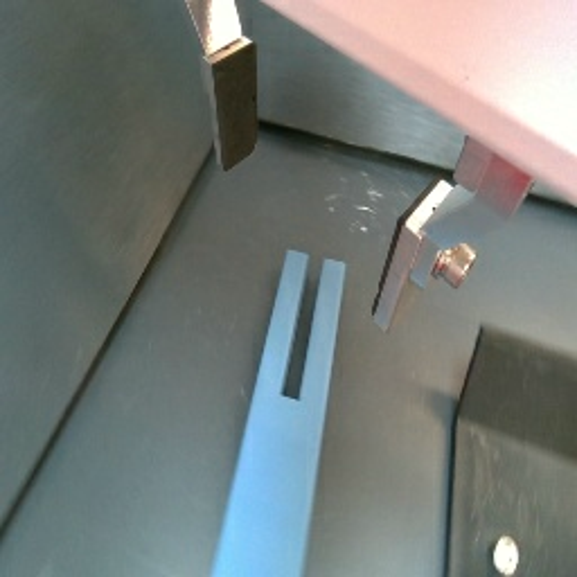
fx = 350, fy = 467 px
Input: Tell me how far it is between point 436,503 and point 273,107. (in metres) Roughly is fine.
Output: 0.25 m
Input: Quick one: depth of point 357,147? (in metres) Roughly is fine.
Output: 0.29 m
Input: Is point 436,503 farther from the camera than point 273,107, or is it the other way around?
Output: point 273,107
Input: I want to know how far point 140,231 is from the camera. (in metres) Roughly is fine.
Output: 0.24 m
